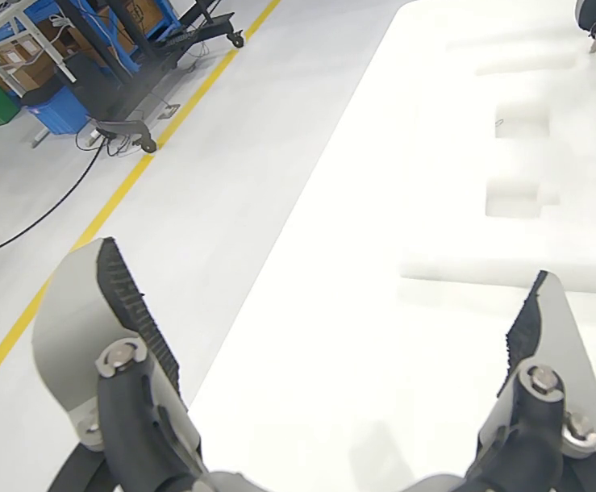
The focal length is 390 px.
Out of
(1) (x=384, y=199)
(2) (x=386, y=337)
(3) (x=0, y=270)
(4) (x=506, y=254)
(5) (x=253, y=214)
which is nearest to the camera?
(4) (x=506, y=254)

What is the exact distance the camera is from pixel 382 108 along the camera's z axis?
50.3 cm

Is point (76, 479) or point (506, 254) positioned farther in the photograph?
point (506, 254)

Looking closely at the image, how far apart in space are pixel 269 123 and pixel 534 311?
1.778 metres

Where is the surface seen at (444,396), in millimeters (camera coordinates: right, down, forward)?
(108, 111, 272)

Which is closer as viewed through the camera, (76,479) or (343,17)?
(76,479)

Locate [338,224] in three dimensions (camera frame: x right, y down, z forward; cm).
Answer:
(4.3, -2.3, 41.0)

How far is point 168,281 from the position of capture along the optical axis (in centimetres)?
140.4

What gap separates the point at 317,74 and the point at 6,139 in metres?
2.770

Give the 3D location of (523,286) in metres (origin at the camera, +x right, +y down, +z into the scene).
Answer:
(0.180, 0.032, 0.290)

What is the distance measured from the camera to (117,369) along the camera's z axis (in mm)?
87

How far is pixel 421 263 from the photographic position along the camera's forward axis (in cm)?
32.0

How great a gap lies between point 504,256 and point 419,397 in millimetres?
123

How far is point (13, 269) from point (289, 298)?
2048 mm

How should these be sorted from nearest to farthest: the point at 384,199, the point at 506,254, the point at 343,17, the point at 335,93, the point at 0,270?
the point at 506,254
the point at 384,199
the point at 335,93
the point at 0,270
the point at 343,17

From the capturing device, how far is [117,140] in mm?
2322

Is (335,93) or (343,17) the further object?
(343,17)

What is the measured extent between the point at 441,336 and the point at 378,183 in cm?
19.1

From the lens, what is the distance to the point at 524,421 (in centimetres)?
7.2

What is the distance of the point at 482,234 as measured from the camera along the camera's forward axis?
30.1 centimetres

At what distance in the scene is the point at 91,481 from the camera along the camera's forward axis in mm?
81

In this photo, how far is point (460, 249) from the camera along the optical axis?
296 millimetres

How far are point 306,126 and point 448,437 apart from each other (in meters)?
1.531
